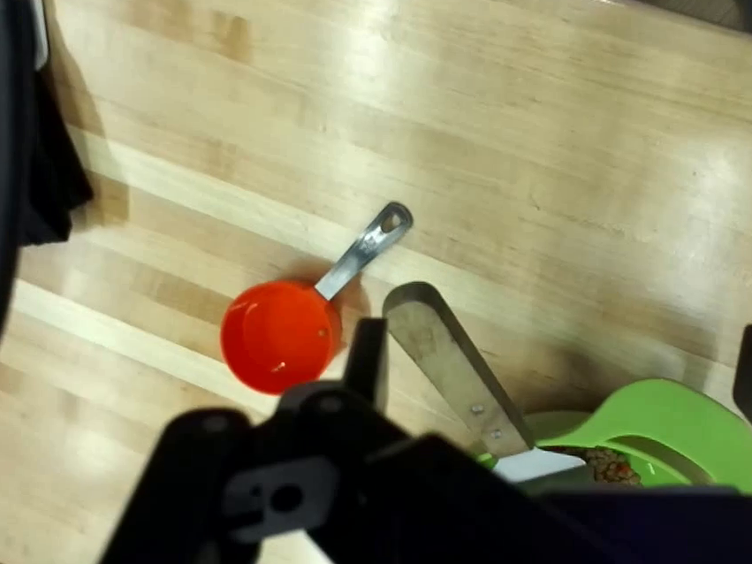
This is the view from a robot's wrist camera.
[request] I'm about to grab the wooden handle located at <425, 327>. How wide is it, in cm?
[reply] 2.6
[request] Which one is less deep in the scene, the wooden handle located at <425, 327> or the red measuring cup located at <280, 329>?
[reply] wooden handle
